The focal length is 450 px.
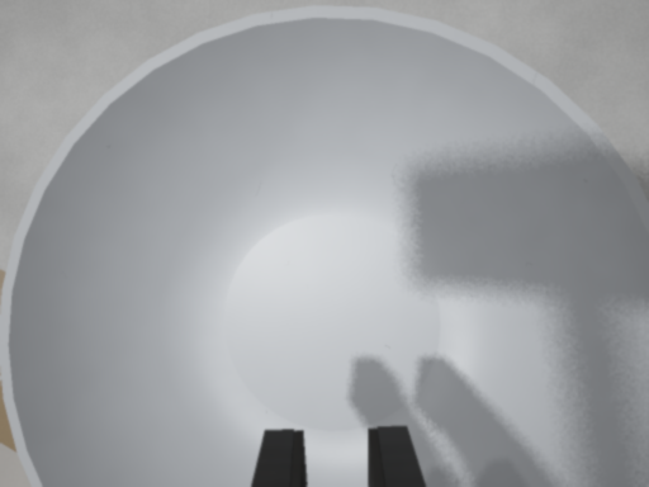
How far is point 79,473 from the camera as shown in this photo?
12.9 centimetres

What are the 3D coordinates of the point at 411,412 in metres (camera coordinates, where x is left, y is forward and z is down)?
(-0.029, 0.150, 0.056)

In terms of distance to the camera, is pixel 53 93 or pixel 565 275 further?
pixel 53 93

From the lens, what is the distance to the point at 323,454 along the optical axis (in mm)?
153

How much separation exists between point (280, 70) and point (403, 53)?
34 millimetres

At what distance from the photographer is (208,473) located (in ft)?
0.48

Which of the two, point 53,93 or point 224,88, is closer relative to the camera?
point 224,88

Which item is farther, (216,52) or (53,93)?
(53,93)

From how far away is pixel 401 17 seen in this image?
10.9cm

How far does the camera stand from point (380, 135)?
13.7cm

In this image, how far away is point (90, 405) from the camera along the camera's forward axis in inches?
5.38

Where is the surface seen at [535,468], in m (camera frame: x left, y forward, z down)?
(-0.060, 0.127, 0.064)

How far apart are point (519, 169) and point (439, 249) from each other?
3.6 centimetres

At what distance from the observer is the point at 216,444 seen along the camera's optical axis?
0.496ft

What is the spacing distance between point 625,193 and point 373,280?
75 millimetres

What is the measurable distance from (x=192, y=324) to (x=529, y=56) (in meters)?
0.14

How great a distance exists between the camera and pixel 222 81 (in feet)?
0.41
